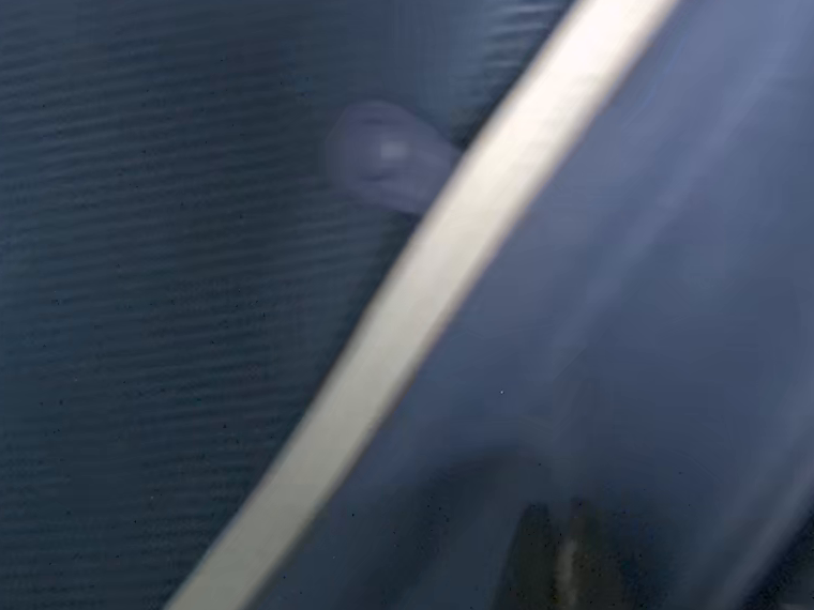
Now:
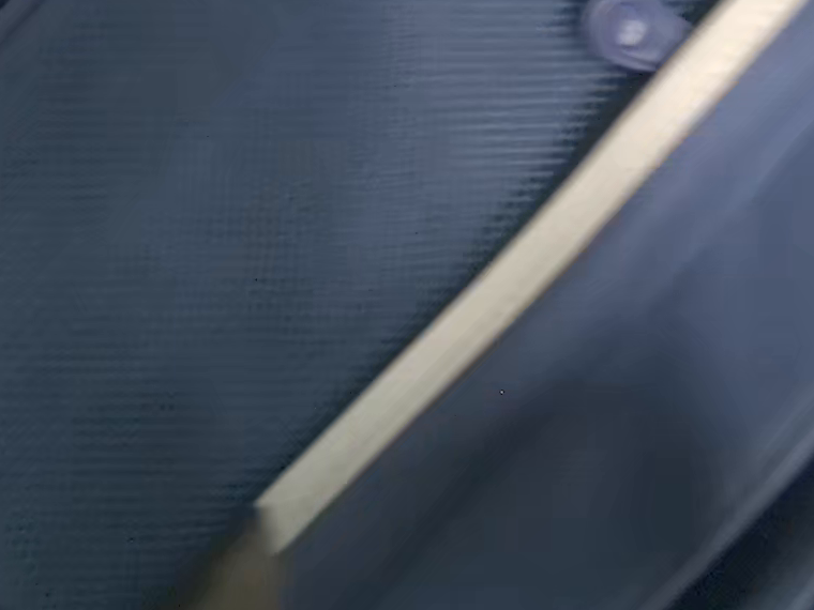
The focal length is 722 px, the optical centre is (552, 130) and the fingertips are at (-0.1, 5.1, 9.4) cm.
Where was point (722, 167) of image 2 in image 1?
[517, 340]
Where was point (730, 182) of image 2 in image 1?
[528, 358]
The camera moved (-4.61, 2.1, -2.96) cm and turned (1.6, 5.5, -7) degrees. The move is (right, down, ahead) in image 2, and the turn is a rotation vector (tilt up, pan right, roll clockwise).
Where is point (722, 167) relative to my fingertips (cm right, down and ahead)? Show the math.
Match in image 1: (517, 340)
Lens distortion: small
Without the rotation = (517, 340) rotated by (-1.6, -5.5, 7) degrees = (419, 354)
Disparity in x = 419 - 722 = -303 px
Pixels from centre = 419 - 552 = -133 px
Depth = (focal length × move right - pixels from centre × move ahead) / disparity = (722 × (-4.61) - (-133) × (-2.96)) / (-303) = (-3328.42 - 393.68) / (-303) = -3722.1 / (-303) = 12.3 cm
Right of the camera = (x - centre x) × depth / focal length = (722 - 552) × 12.3 / 722 = 2.9 cm
Down from the camera = (y - centre y) × depth / focal length = (167 - 130) × 12.3 / 722 = 0.6 cm
From the fingertips = (right, down, depth) - fingertips = (2.9, 0.6, 12.3) - (-0.1, 5.1, 9.4) = (3.0, -4.5, 2.9) cm
If I closed now, would that point be between the fingertips? no
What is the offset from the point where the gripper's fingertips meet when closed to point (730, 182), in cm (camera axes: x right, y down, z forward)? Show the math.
Match in image 1: (528, 358)
Lens distortion: small
Without the rotation = (528, 358) rotated by (-1.6, -5.5, 7) degrees = (428, 374)
Disparity in x = 428 - 730 = -302 px
Pixels from centre = 428 - 552 = -124 px
Depth = (focal length × move right - pixels from centre × move ahead) / disparity = (722 × (-4.61) - (-124) × (-2.96)) / (-302) = (-3328.42 - 367.04) / (-302) = -3695.46 / (-302) = 12.2 cm
Right of the camera = (x - centre x) × depth / focal length = (730 - 552) × 12.2 / 722 = 3.0 cm
Down from the camera = (y - centre y) × depth / focal length = (182 - 130) × 12.2 / 722 = 0.9 cm
From the fingertips = (right, down, depth) - fingertips = (3.0, 0.9, 12.2) - (-0.1, 5.1, 9.4) = (3.1, -4.2, 2.8) cm
If I closed now, would that point be between the fingertips? no
